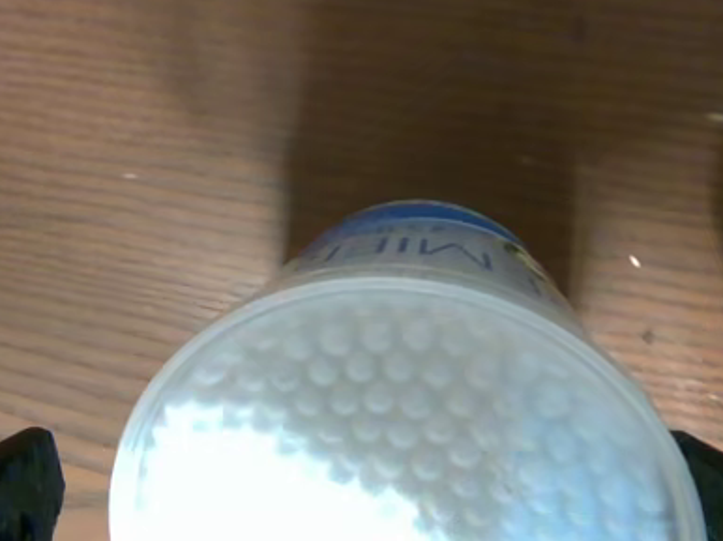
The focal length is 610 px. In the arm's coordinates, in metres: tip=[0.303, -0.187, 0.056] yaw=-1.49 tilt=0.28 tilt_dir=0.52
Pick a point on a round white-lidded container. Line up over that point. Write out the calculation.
Round white-lidded container: at (390, 435)
Where the gripper would land: (341, 465)
Gap right in the picture ≈ 0.008 m
Gap up in the picture ≈ 0.015 m
Picture right, in the arm's axes = (cos(yaw), sin(yaw)) = (cos(-1.49), sin(-1.49)) = (0.081, -0.997)
Picture up, in the arm's axes = (-sin(yaw), cos(yaw)) = (0.997, 0.081)
Move = gap right * picture right + gap up * picture up = 0.008 * (0.081, -0.997) + 0.015 * (0.997, 0.081) = (0.016, -0.007) m
Goal = tip + move = (0.303, -0.187) + (0.016, -0.007) = (0.319, -0.194) m
Length of the move = sqrt(0.016^2 + (-0.007)^2) = 0.017 m
Already lined up (within 0.02 m)? 0.017 < 0.02, so yes
